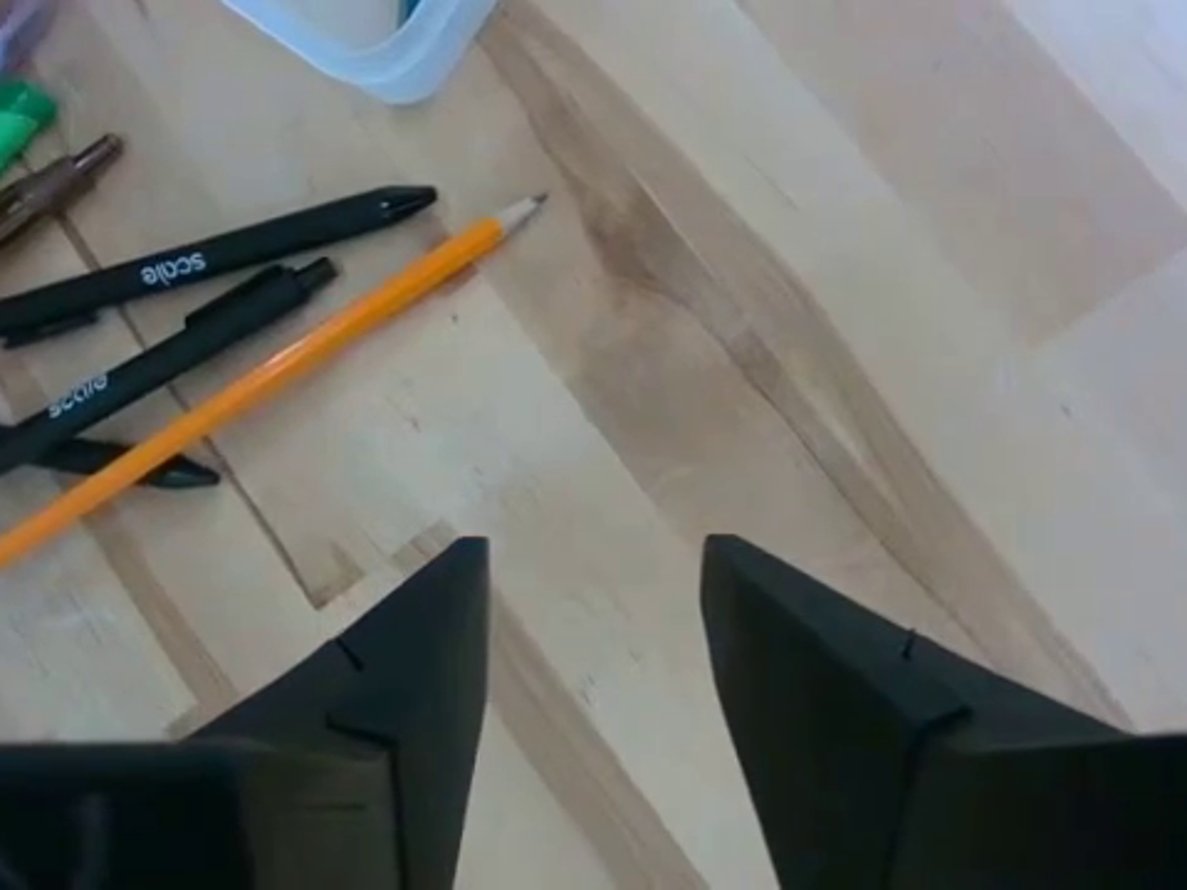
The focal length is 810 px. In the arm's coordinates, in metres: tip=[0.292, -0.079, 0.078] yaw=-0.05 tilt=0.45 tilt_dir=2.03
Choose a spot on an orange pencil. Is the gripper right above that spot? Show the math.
Orange pencil: pixel (374, 310)
Going straight down, the gripper lands at: (667, 530)
Offset right in the image ≈ -0.071 m
Offset up in the image ≈ 0.054 m
Image right, in the arm's axes = (cos(yaw), sin(yaw)) = (cos(-0.05), sin(-0.05)) = (0.999, -0.050)
Image up, in the arm's axes = (-sin(yaw), cos(yaw)) = (0.050, 0.999)
Move = offset right × image right + offset up × image up = -0.071 × (0.999, -0.050) + 0.054 × (0.050, 0.999) = (-0.068, 0.057) m
Goal = tip + move = (0.292, -0.079) + (-0.068, 0.057) = (0.224, -0.022) m
Length of the move = √((-0.068)² + 0.057²) = 0.089 m
Lined up (within 0.02 m)? 0.089 ≥ 0.02, so no
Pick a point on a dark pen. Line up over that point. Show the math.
Dark pen: pixel (50, 310)
Going straight down, the gripper lands at: (667, 530)
Offset right in the image ≈ -0.166 m
Offset up in the image ≈ 0.057 m
Image right, in the arm's axes = (cos(yaw), sin(yaw)) = (cos(-0.05), sin(-0.05)) = (0.999, -0.050)
Image up, in the arm's axes = (-sin(yaw), cos(yaw)) = (0.050, 0.999)
Move = offset right × image right + offset up × image up = -0.166 × (0.999, -0.050) + 0.057 × (0.050, 0.999) = (-0.163, 0.065) m
Goal = tip + move = (0.292, -0.079) + (-0.163, 0.065) = (0.129, -0.014) m
Length of the move = √((-0.163)² + 0.065²) = 0.175 m
Lined up already (within 0.02 m)? 0.175 ≥ 0.02, so no
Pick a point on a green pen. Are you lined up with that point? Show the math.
Green pen: pixel (11, 112)
Going straight down, the gripper lands at: (667, 530)
Offset right in the image ≈ -0.178 m
Offset up in the image ≈ 0.112 m
Image right, in the arm's axes = (cos(yaw), sin(yaw)) = (cos(-0.05), sin(-0.05)) = (0.999, -0.050)
Image up, in the arm's axes = (-sin(yaw), cos(yaw)) = (0.050, 0.999)
Move = offset right × image right + offset up × image up = -0.178 × (0.999, -0.050) + 0.112 × (0.050, 0.999) = (-0.172, 0.121) m
Goal = tip + move = (0.292, -0.079) + (-0.172, 0.121) = (0.120, 0.042) m
Length of the move = √((-0.172)² + 0.121²) = 0.210 m
Lined up (within 0.02 m)? 0.210 ≥ 0.02, so no
